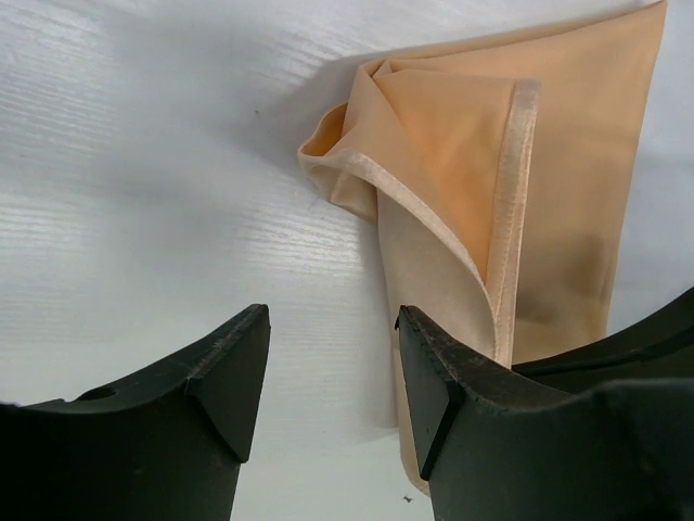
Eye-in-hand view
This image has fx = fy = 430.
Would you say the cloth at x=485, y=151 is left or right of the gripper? right
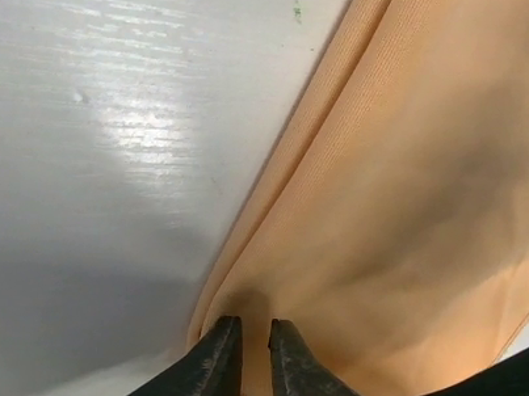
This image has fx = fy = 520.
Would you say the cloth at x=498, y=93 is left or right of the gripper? right
